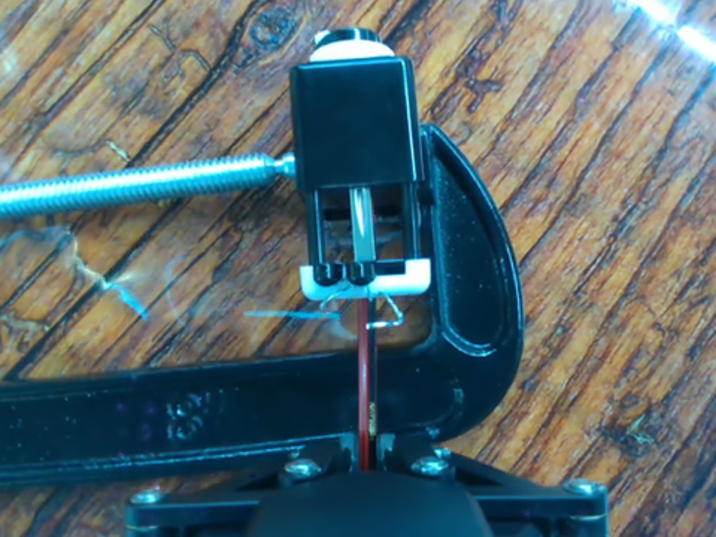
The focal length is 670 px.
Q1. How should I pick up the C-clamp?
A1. Grip it firmly by its solid frame rather than by the threaded screw.

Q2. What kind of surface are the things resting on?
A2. A brown wood-grain surface

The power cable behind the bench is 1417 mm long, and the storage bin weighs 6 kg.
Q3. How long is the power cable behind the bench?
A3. The power cable behind the bench is 1417 mm long.

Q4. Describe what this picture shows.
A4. A black C-clamp with a silver threaded screw lies beside a small black and white device, with a thin dark-red rod running down to a black gripper at the bottom edge.

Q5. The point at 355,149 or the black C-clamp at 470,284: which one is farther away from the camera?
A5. Looks like the black C-clamp.

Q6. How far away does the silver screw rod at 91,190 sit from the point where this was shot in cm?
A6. The camera is 30.3 centimeters from the silver screw rod at 91,190.

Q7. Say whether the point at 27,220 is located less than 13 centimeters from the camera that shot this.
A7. No.

